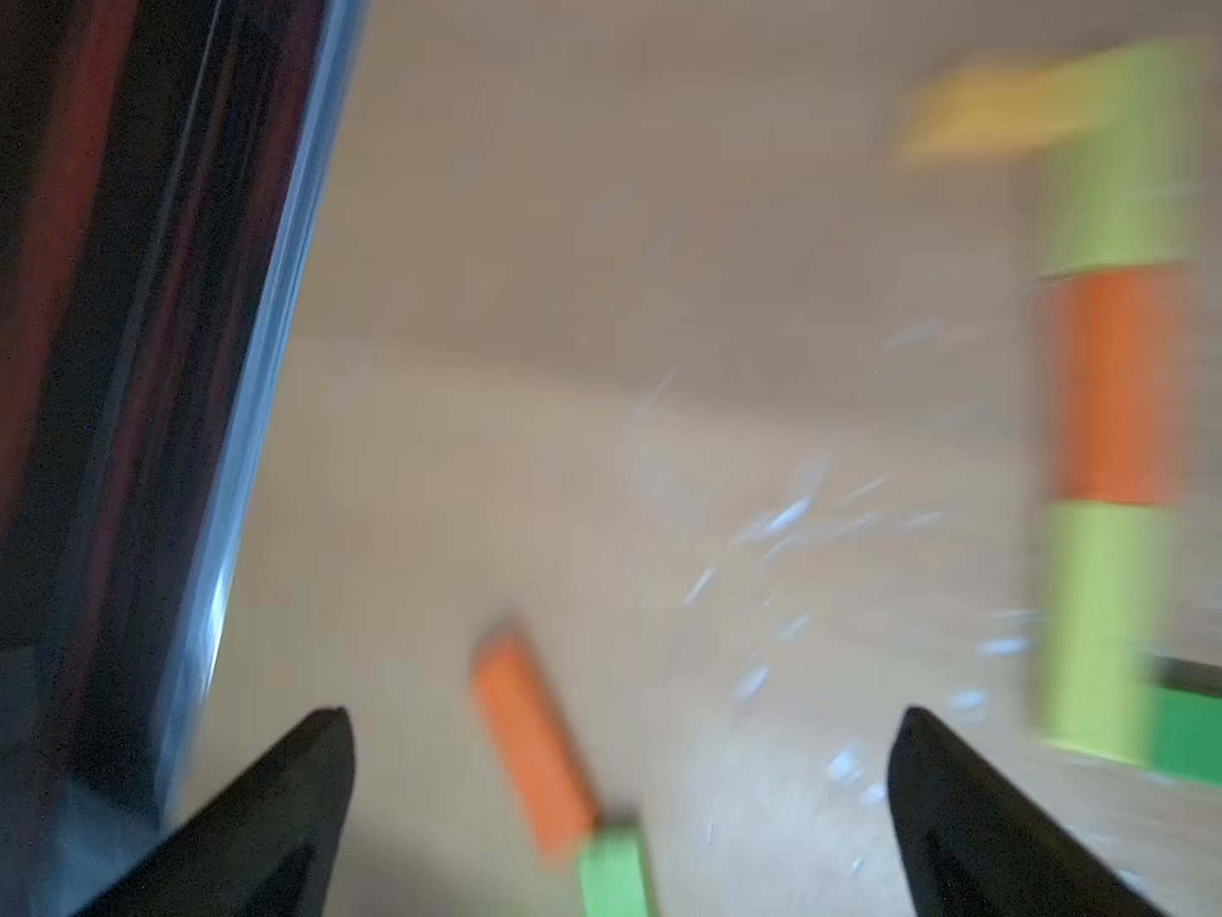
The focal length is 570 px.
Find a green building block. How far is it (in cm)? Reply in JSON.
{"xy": [613, 872], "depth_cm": 25.4}
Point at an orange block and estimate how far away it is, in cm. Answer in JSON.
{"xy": [506, 682], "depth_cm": 27.2}
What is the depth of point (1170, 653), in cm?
22.1
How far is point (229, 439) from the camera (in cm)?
34.8
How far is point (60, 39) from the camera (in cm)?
28.0
